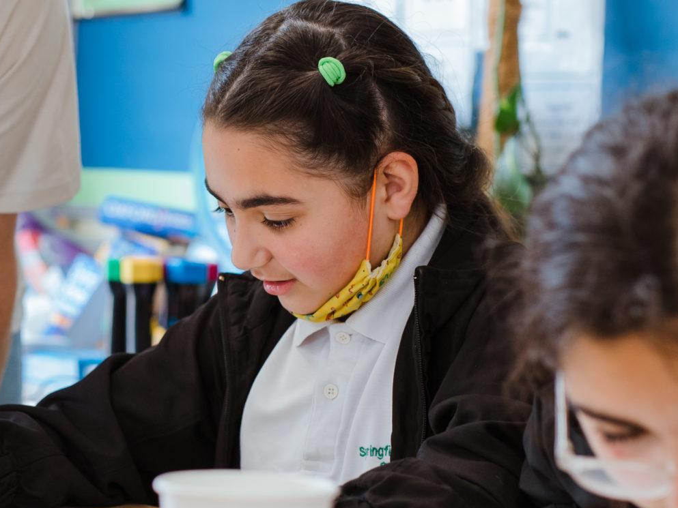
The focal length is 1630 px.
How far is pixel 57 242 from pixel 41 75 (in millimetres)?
1214

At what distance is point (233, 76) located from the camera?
5.01 ft

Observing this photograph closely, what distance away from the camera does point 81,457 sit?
4.83ft

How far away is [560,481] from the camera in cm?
117

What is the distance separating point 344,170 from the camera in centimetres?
148

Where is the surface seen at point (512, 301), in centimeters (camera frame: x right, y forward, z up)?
(12, 112, -3)

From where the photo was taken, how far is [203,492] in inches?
30.0

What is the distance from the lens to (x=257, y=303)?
1575 mm

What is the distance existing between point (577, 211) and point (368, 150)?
2.12ft

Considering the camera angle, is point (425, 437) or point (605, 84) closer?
point (425, 437)

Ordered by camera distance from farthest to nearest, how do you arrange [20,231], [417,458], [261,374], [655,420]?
[20,231], [261,374], [417,458], [655,420]

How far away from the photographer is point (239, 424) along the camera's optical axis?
60.9 inches

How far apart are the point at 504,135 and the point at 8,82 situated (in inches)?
29.1

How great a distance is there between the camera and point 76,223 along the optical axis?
3.05 metres

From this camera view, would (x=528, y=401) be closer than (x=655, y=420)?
No

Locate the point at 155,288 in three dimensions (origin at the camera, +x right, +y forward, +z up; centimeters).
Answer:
(-26, 230, -5)

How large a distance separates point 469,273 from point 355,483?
0.99 ft

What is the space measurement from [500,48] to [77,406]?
93 cm

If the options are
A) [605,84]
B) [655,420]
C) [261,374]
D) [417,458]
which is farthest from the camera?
[605,84]

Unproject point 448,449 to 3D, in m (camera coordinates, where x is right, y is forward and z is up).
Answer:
(0.09, 1.30, -0.16)

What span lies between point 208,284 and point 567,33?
604 millimetres

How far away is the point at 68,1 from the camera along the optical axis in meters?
3.04
